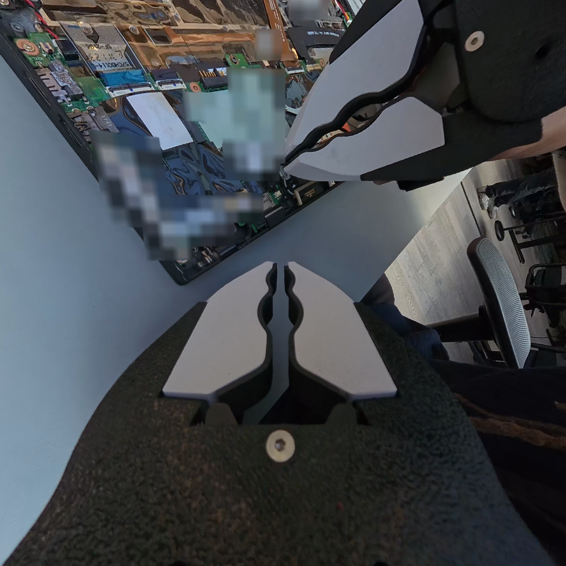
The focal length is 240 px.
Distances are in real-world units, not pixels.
The distance separating the spot at [557, 252] and the spot at [312, 472] is roughly 6.361 m.
Measured from the camera, the farther of the spot at [87, 302] and the spot at [557, 252] is the spot at [557, 252].
The camera sees the spot at [41, 260] at a depth of 0.102 m.
